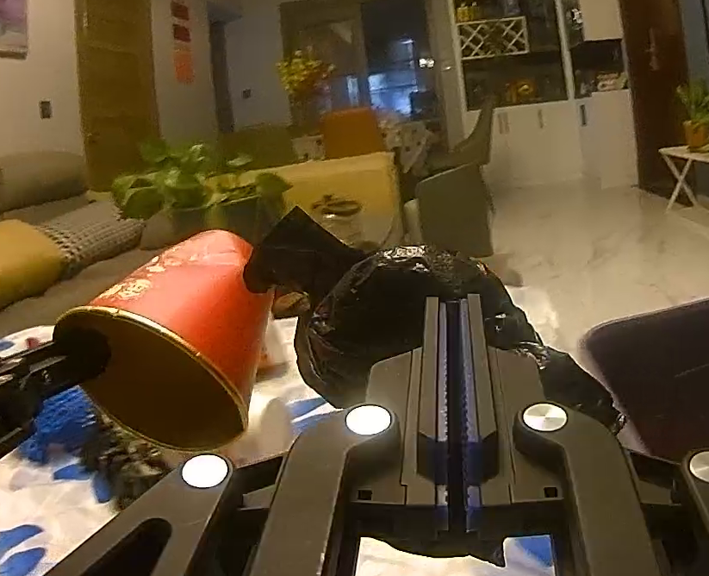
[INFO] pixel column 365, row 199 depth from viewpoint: 7.4 feet
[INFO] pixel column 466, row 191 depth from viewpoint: 7.4 feet
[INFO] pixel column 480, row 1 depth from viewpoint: 14.7 feet
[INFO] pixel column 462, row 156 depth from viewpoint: 12.8 feet
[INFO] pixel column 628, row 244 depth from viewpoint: 8.3 feet
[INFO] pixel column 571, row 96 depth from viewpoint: 14.8 feet
